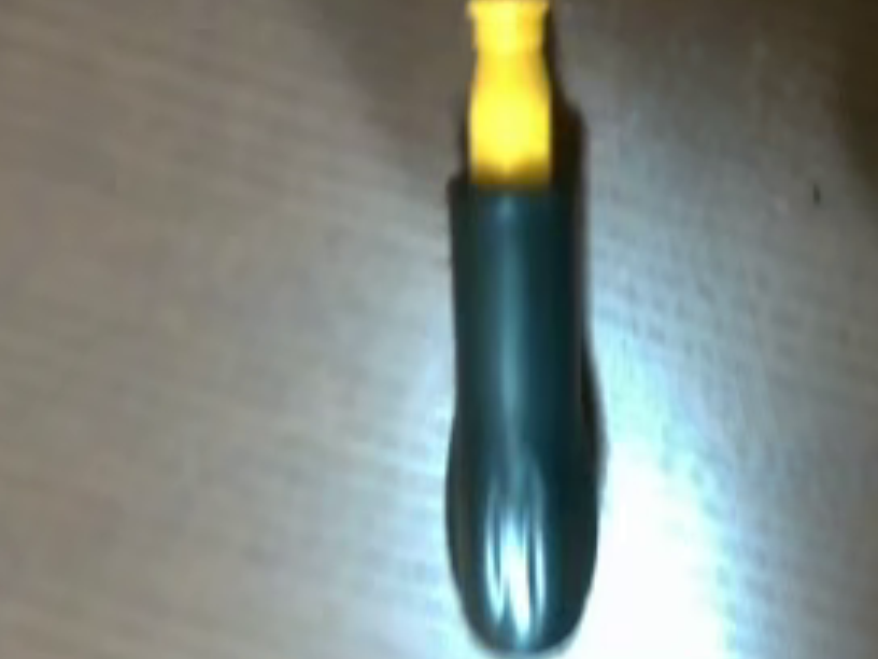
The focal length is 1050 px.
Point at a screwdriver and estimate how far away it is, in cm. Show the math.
Position in the image: (524, 440)
Edge pixels: (453, 239), (582, 239)
Apparent size = 582 - 453 = 129 px
True size ~ 1.9 cm
Distance from the camera = focal length * true size / apparent size = 1050 * 1.9 / 129 = 15.5 cm
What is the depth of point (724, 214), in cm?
15.3
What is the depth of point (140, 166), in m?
0.158
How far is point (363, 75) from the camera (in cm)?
14.9
